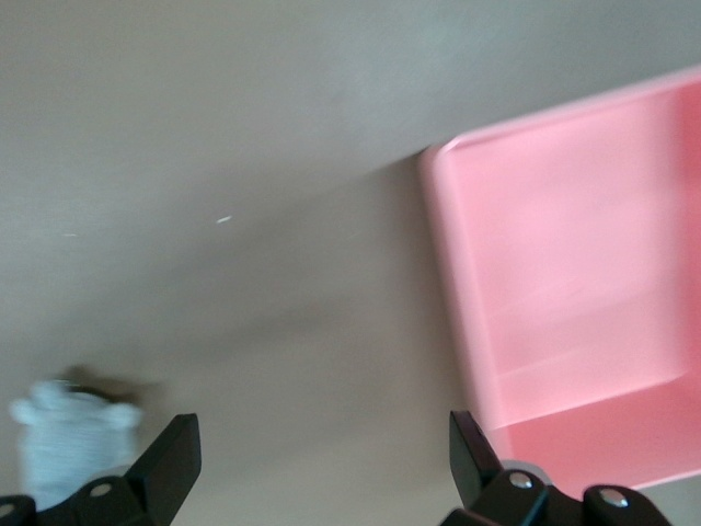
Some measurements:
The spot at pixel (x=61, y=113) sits 0.331 metres from the camera.
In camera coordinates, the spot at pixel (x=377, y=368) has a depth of 0.415 metres.
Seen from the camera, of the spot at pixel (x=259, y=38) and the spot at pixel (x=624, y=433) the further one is the spot at pixel (x=624, y=433).
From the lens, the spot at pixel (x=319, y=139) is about 0.350 metres away.
